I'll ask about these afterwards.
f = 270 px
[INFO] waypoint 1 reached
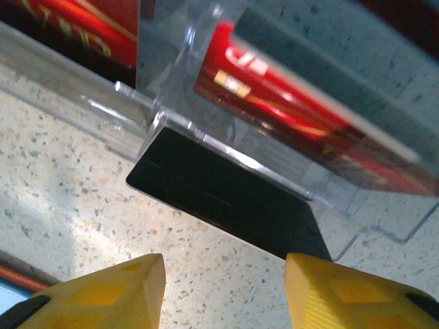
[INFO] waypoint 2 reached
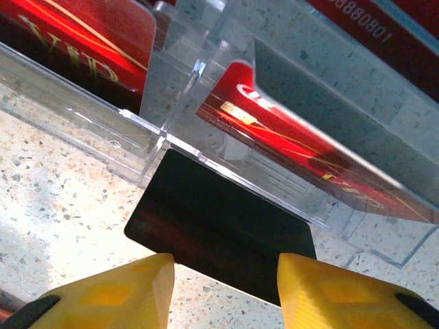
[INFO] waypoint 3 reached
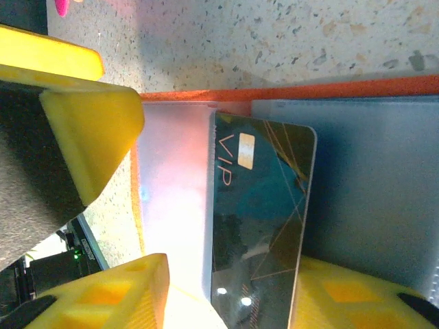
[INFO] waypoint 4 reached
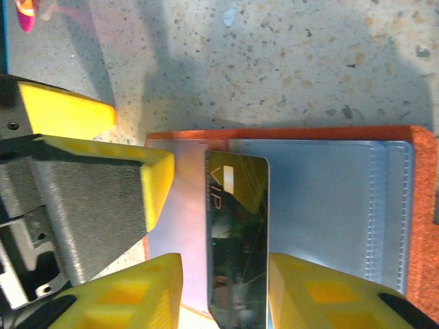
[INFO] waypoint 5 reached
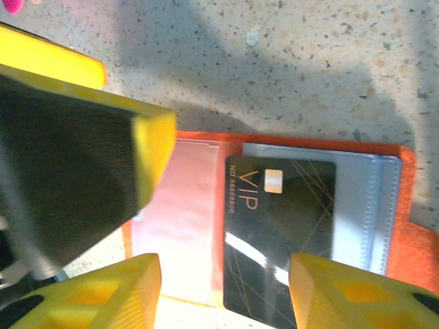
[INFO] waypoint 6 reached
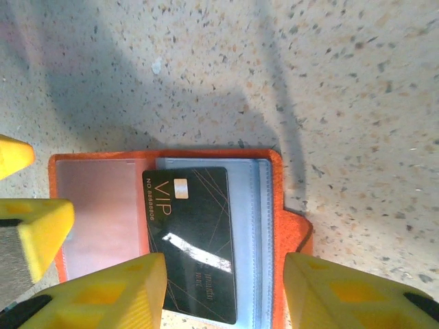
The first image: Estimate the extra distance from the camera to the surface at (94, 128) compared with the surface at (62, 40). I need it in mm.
44 millimetres.
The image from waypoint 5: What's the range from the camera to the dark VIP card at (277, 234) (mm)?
128 millimetres.
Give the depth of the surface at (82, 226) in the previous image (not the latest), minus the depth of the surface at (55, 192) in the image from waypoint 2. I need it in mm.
-50 millimetres.
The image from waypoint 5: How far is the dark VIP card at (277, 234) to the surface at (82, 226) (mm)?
86 millimetres.
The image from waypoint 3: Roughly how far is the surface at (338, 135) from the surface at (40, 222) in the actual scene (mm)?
89 millimetres.
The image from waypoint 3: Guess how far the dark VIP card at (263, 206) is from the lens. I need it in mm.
86 millimetres.
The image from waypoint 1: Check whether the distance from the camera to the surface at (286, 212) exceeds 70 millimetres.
Yes.
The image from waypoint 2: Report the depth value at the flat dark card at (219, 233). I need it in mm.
109 millimetres.
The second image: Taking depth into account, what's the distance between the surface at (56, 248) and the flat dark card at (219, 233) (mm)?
89 millimetres.
